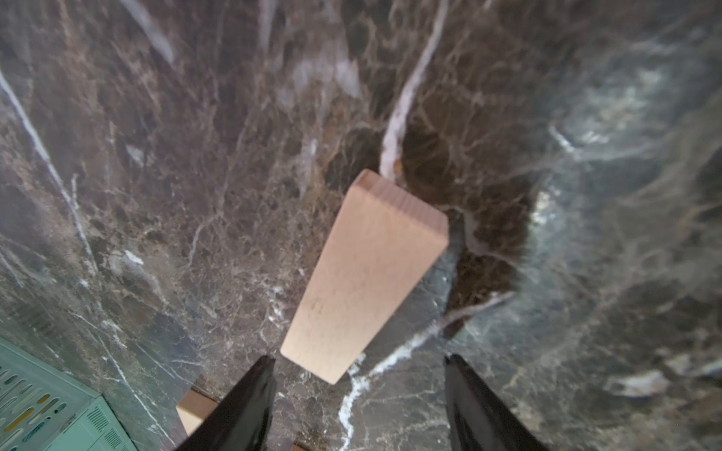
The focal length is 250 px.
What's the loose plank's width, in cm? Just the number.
2.8
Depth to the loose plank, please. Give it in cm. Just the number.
7.7
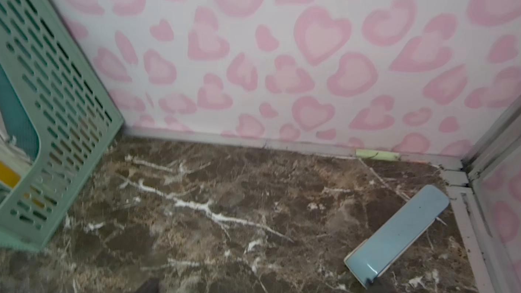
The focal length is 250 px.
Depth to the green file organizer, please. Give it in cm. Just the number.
34.6
